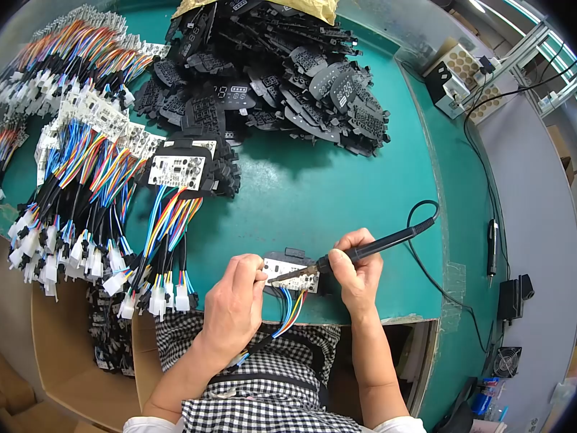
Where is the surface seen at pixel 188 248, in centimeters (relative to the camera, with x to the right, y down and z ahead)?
(-13.1, 4.2, 27.0)

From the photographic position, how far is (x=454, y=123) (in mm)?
667

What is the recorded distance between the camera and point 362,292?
9.37 inches

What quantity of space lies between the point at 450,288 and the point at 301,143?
0.469 metres

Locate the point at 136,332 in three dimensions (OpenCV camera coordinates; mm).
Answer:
(-372, 284, 393)

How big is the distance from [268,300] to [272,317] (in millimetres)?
25

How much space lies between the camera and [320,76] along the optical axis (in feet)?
1.057

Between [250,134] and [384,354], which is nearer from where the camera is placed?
[384,354]

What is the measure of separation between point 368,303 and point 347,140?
297 mm

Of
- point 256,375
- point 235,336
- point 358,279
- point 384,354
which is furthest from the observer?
point 256,375

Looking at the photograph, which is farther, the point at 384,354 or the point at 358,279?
the point at 384,354

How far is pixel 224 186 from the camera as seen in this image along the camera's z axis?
0.808 ft

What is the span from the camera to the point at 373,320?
0.878 ft

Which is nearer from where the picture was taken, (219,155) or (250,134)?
(219,155)

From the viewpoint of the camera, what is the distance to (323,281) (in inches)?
11.99

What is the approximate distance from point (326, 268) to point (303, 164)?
187 millimetres

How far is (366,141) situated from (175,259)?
40.4 centimetres

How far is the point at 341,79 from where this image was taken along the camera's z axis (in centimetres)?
33.3

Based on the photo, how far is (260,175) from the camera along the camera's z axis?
334 millimetres

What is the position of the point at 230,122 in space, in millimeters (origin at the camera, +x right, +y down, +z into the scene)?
(-98, -163, 348)

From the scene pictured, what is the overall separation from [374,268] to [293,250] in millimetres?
121

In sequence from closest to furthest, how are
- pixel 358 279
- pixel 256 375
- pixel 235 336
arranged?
pixel 235 336 < pixel 358 279 < pixel 256 375

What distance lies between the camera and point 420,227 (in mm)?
212
